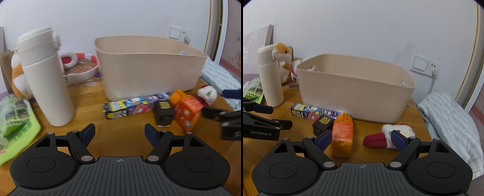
Is the colourful long box at (310, 111) less than 500 millimeters out from the lens? Answer in JSON.
Answer: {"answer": true}
What is the distance between the spot at (328, 34) and the small black box at (322, 123), measured point to point? (Unit: mm) Answer in JSON.
Answer: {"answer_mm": 425}
If you measured straight from the orange hamster plush at (283, 60) to the orange pack at (342, 132) with a ruler, what would you get? (Unit: mm) Answer in JSON.
Answer: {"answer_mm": 366}
